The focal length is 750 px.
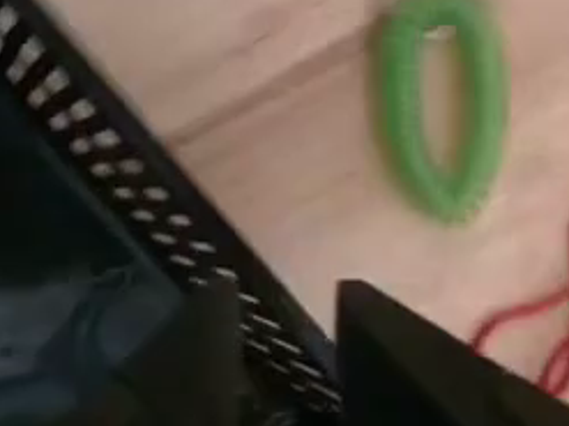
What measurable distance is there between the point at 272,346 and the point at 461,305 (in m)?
0.084

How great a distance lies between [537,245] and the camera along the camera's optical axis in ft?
0.720

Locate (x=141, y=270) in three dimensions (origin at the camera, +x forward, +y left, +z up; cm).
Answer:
(18.1, 3.5, -1.4)

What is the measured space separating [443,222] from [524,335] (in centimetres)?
4.5

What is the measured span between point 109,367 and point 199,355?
11.1 cm

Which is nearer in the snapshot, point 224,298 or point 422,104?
point 224,298

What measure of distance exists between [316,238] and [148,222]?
0.049 m

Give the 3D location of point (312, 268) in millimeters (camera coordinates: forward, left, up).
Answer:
(198, -7, -14)

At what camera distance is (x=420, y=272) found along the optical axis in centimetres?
20.8

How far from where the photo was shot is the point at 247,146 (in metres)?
0.188

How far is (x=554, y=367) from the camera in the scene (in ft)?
0.745

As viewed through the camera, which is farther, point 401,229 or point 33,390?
point 401,229

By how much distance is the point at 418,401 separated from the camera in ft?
0.244

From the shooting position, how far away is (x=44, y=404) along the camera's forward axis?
0.178 metres

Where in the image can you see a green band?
(445,97)

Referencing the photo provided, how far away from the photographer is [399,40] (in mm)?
190

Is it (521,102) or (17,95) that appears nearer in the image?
(17,95)

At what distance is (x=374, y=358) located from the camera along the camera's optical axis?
0.087 metres
